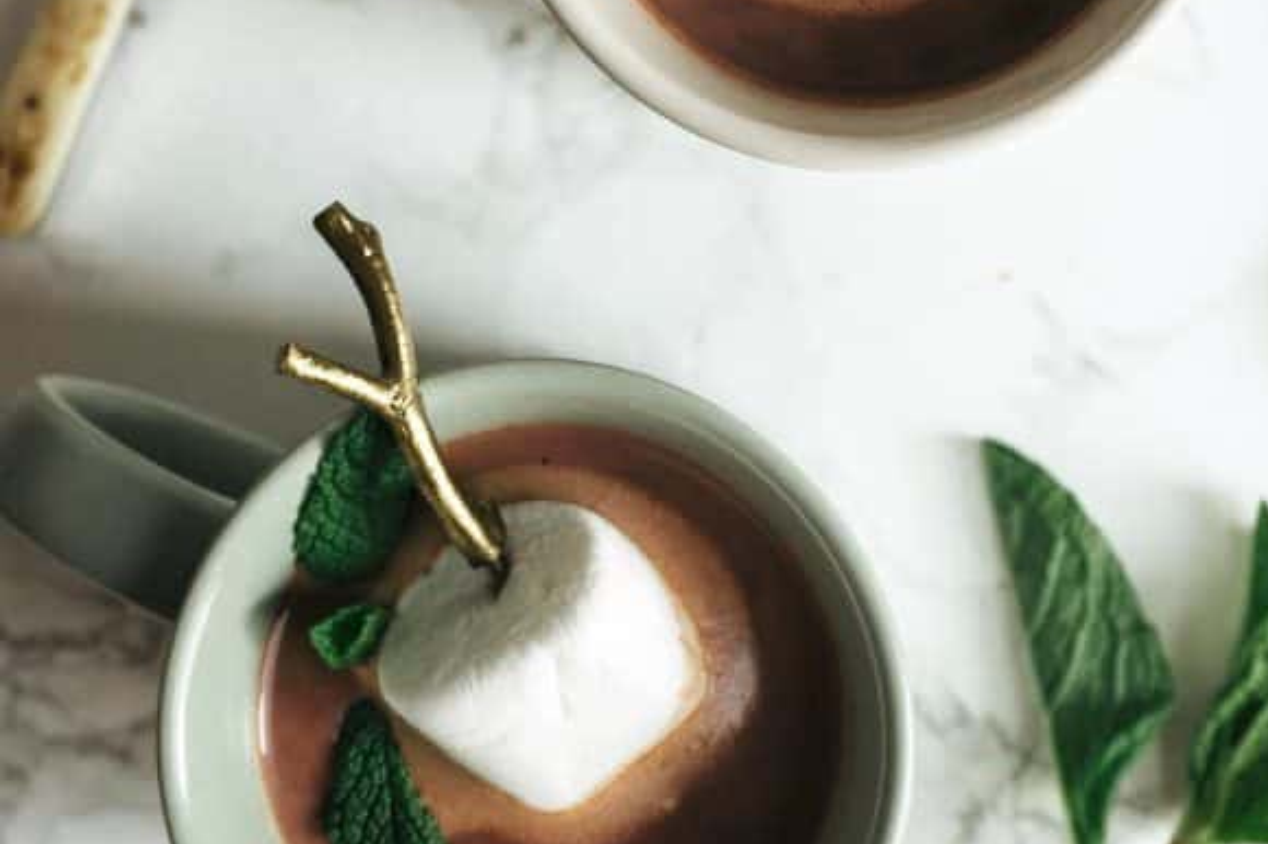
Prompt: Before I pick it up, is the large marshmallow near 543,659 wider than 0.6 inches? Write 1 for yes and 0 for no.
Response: 1

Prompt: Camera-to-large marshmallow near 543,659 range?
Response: about 14.9 inches

